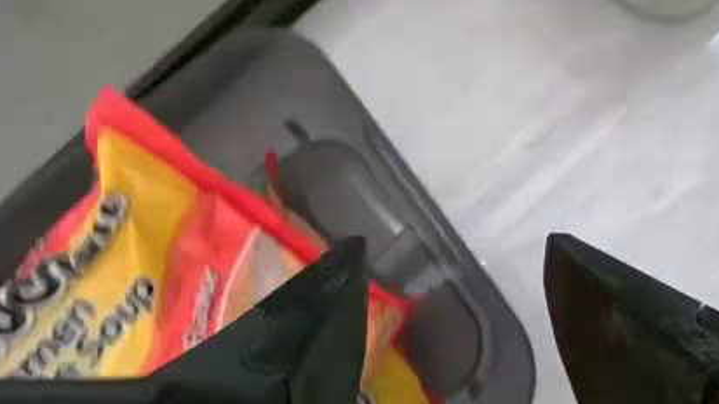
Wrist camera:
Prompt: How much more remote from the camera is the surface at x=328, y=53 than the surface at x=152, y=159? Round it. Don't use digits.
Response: nine centimetres

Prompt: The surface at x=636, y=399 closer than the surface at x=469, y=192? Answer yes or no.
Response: yes

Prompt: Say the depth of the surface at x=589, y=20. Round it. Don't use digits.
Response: twenty-three centimetres

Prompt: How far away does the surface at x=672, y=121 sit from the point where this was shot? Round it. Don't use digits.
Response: twenty-one centimetres

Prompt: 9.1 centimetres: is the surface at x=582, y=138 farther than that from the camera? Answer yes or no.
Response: yes

